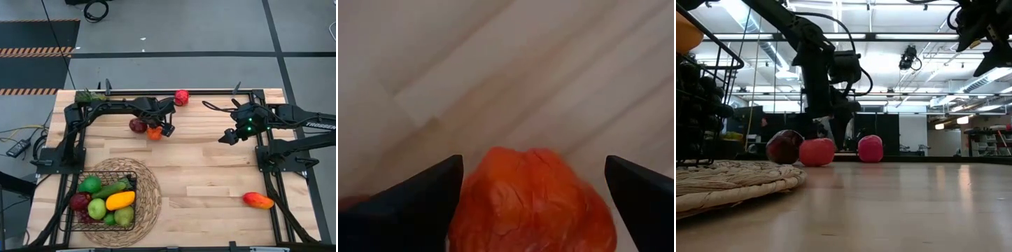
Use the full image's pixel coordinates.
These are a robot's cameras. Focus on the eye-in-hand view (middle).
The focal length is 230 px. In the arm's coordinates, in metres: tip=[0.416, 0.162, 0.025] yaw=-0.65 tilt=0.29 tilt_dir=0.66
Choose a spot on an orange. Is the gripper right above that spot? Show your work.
Orange: pixel (529, 199)
Spot straight below the gripper: (537, 167)
Error right in the image ≈ -0.007 m
Error up in the image ≈ -0.008 m
Image right, in the arm's axes = (cos(yaw), sin(yaw)) = (cos(-0.65), sin(-0.65)) = (0.796, -0.605)
Image up, in the arm's axes = (-sin(yaw), cos(yaw)) = (0.605, 0.796)
Move = error right · image right + error up · image up = -0.007 · (0.796, -0.605) + (-0.008) · (0.605, 0.796) = (-0.010, -0.002) m
New position = tip + move = (0.416, 0.162) + (-0.010, -0.002) = (0.406, 0.160) m
Distance to move = √((-0.010)² + (-0.002)²) = 0.010 m
Lined up (within 0.02 m)? 0.010 < 0.02, so yes
